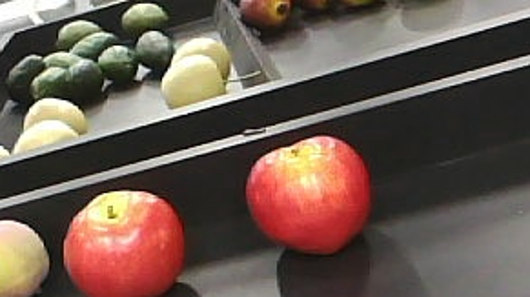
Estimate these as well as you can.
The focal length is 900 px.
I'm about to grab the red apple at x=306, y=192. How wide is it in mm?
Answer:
Roughly 94mm.
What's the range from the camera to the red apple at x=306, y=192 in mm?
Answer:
Roughly 682mm.
